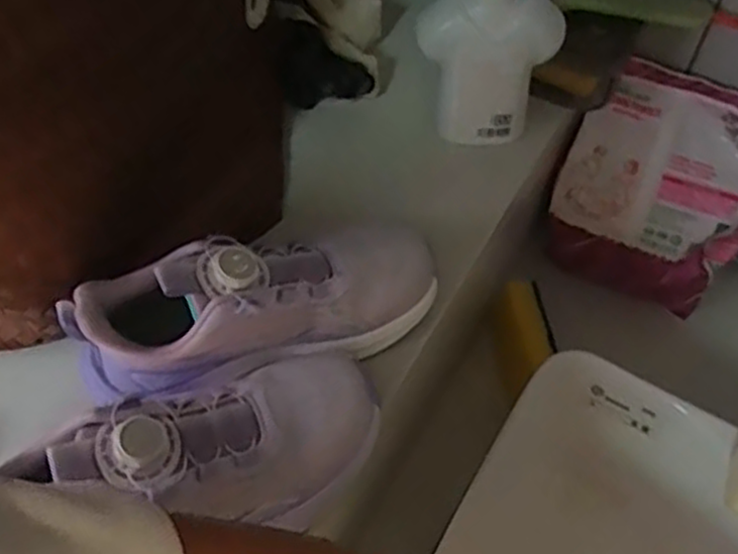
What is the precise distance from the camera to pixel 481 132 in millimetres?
579

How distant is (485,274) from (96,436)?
0.39 m

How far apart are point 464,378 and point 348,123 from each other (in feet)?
0.84

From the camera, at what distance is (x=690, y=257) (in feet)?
2.22

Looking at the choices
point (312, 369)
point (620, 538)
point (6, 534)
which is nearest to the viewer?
point (6, 534)

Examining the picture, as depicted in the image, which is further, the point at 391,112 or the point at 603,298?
the point at 603,298

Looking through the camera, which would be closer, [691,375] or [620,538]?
[620,538]

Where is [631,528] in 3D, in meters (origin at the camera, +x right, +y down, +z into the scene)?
(0.206, 0.197, 0.594)

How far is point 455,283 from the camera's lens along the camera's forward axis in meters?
0.54

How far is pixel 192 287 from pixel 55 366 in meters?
0.15

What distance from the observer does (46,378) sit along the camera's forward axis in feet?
1.66

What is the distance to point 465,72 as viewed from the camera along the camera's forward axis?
524 millimetres

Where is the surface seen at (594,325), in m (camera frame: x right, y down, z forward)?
(0.234, 0.050, 0.779)

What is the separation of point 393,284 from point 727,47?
0.35 m

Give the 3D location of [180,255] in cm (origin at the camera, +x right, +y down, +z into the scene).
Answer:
(-11.1, -1.3, 44.4)

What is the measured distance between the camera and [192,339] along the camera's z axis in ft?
1.41

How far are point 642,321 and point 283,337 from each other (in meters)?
0.46

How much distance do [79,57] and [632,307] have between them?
0.59m

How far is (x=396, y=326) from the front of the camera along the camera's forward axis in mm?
499

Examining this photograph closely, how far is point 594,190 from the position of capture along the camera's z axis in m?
0.68

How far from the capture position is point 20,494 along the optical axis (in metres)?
0.27

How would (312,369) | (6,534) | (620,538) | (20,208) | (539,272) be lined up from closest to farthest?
1. (6,534)
2. (20,208)
3. (312,369)
4. (620,538)
5. (539,272)
